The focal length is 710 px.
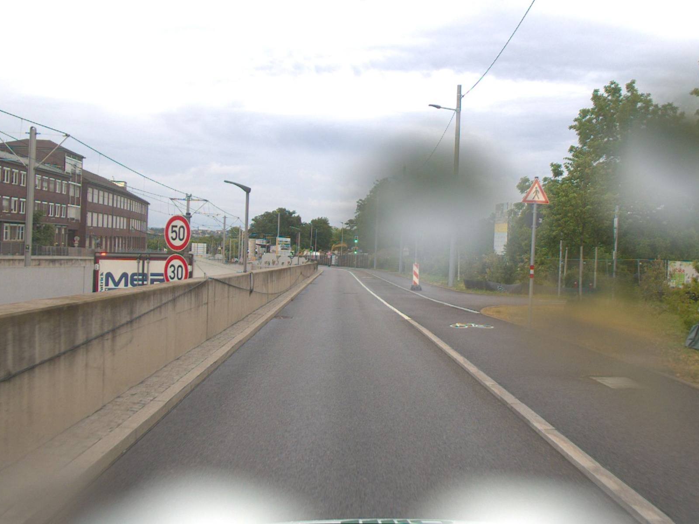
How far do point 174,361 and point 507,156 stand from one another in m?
9.02

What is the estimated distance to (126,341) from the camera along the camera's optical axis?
279 inches

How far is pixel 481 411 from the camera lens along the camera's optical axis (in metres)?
7.25

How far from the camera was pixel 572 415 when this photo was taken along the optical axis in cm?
675

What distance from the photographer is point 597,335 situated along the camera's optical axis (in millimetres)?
14061

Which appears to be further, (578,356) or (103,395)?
(578,356)

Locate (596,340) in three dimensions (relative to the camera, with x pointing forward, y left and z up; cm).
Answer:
(1313, -461, -139)

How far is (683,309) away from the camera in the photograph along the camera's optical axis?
592 inches

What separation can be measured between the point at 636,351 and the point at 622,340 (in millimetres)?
1642

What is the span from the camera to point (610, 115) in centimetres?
6019

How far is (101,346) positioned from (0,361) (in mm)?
1901

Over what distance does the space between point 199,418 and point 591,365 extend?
5898 millimetres

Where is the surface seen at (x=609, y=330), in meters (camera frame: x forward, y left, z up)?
(15.12, -5.59, -1.41)

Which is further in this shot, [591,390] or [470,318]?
[470,318]

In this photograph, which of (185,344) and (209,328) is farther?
(209,328)

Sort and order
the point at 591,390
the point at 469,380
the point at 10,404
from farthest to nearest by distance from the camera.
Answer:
the point at 469,380
the point at 591,390
the point at 10,404

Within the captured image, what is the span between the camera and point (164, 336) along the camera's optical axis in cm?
873

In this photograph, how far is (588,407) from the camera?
23.5ft

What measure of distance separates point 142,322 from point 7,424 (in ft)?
10.6

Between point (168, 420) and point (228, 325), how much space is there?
7.16 metres

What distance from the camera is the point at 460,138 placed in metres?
40.3

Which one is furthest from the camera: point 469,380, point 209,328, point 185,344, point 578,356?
point 209,328

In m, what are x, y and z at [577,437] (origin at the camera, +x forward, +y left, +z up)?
(5.93, -1.92, -1.42)
